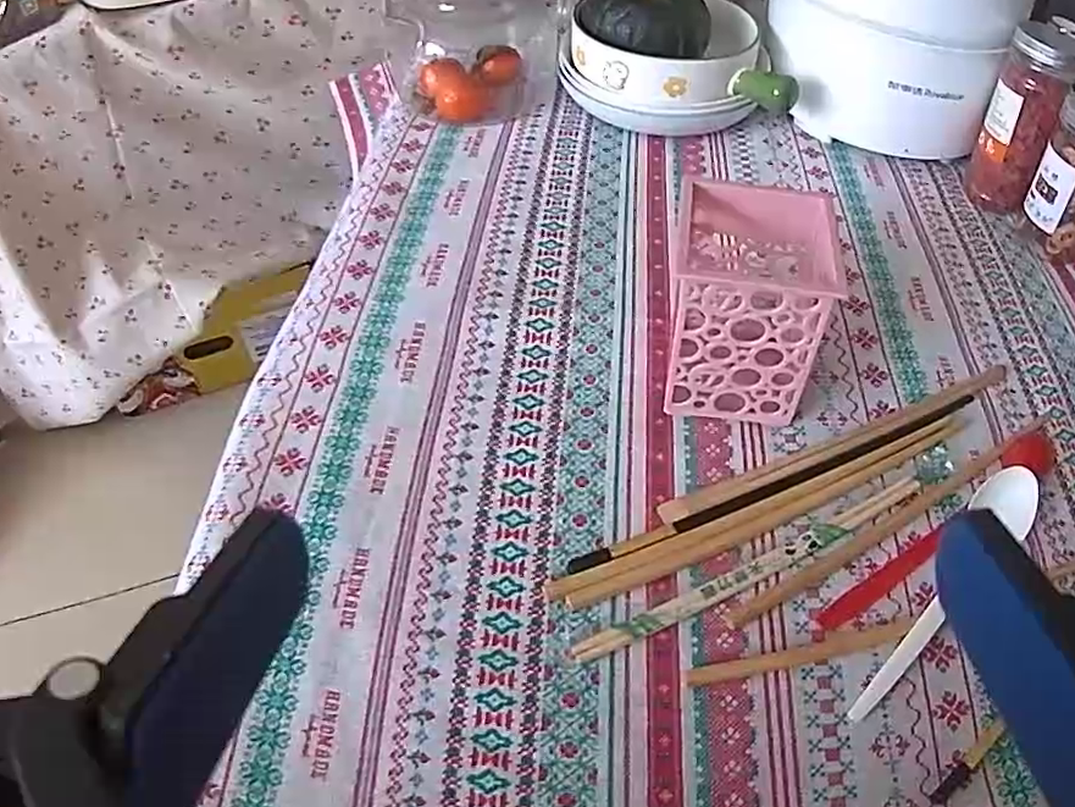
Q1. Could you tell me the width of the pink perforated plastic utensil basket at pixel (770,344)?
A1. Around 7.0cm, I'd say.

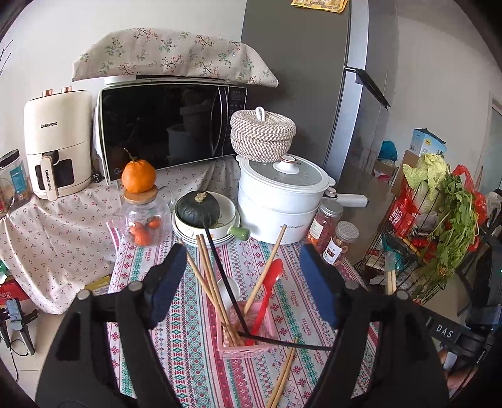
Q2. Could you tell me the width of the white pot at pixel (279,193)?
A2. Around 20.0cm, I'd say.

